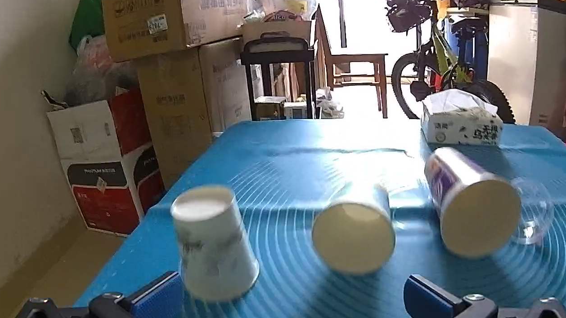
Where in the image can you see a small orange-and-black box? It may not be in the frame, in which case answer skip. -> skip
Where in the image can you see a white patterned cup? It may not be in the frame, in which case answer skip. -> (x=212, y=246)
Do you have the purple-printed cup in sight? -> yes
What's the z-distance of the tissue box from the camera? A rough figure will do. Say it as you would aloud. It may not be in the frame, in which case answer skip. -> forty-nine centimetres
